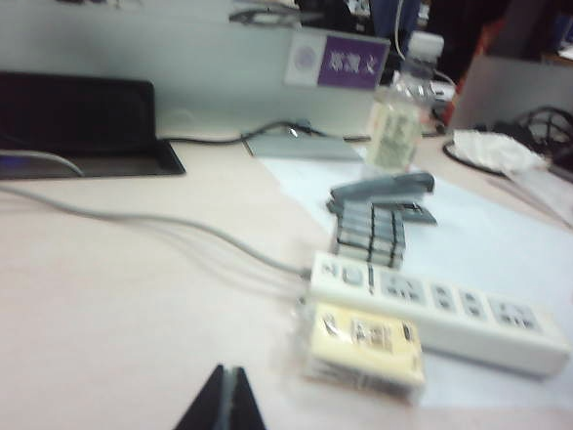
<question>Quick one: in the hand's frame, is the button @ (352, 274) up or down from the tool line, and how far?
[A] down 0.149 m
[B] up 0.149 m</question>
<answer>A</answer>
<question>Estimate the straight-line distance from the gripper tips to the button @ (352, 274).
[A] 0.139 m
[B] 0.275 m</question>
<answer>B</answer>
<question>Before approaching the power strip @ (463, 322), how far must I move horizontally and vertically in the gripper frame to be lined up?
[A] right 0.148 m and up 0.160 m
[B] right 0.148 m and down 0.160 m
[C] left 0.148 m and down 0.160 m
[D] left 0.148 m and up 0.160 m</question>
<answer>B</answer>
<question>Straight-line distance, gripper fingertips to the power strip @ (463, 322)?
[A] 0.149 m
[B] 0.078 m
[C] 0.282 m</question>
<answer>C</answer>
